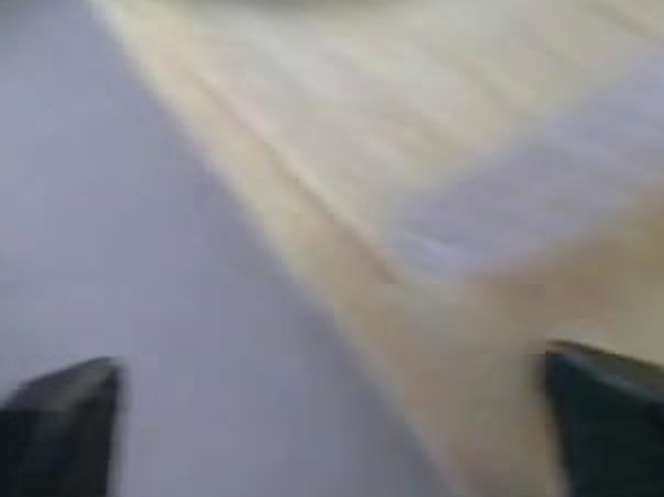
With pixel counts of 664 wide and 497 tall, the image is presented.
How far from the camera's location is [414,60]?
172 millimetres

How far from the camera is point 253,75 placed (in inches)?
7.46

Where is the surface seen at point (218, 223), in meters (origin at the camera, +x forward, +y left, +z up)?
(0.180, 0.024, 0.005)

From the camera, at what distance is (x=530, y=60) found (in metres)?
0.160

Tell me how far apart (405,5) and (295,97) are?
28 millimetres

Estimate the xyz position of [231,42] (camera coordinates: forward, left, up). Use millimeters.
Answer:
(198, 23, 46)

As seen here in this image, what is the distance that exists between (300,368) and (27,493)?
8.7 cm

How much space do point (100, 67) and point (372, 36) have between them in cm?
8.0

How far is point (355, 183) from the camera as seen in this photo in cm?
16.4

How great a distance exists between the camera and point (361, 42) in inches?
7.10

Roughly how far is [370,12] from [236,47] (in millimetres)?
32

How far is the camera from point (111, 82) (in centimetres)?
21.7

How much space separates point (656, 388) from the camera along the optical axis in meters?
0.083

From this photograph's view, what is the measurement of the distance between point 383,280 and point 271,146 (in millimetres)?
43

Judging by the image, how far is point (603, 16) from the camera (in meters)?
0.158

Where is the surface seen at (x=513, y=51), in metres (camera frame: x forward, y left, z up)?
(0.162, -0.032, 0.035)

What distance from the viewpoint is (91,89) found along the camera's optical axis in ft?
0.721
